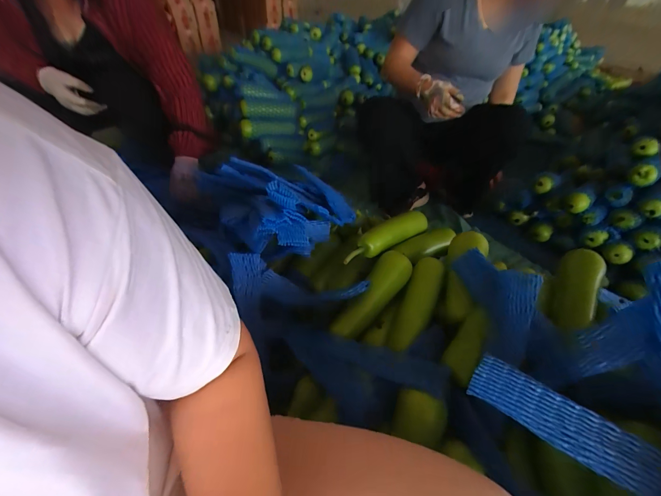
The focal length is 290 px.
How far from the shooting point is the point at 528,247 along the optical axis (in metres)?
1.034

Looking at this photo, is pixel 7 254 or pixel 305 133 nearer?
pixel 7 254

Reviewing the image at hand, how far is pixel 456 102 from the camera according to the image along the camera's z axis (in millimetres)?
830

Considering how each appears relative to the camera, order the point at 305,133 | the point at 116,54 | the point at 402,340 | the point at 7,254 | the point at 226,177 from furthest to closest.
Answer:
the point at 305,133
the point at 116,54
the point at 226,177
the point at 402,340
the point at 7,254

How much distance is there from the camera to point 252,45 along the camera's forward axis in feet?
4.358

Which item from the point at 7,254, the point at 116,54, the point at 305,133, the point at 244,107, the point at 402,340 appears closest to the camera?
the point at 7,254

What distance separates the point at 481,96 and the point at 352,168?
67.7 cm

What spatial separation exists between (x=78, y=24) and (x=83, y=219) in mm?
954

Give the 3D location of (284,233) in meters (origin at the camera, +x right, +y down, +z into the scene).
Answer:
(-0.086, -0.028, 0.549)

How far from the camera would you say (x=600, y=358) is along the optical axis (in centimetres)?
33.7

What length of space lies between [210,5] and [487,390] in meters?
2.837

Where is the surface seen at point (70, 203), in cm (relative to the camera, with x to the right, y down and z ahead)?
(-11.4, -2.0, 13.0)

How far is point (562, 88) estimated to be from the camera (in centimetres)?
160.9

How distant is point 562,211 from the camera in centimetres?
92.9

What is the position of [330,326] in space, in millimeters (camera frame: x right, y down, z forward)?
(0, 155, 581)

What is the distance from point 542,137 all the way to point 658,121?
0.426m

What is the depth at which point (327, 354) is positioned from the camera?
0.494m

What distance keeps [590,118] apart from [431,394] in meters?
1.723

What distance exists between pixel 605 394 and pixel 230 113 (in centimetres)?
135.7

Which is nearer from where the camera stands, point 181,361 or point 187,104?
point 181,361

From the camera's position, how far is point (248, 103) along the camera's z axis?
113.8 centimetres

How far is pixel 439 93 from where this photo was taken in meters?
0.826

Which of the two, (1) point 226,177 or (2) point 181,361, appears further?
(1) point 226,177
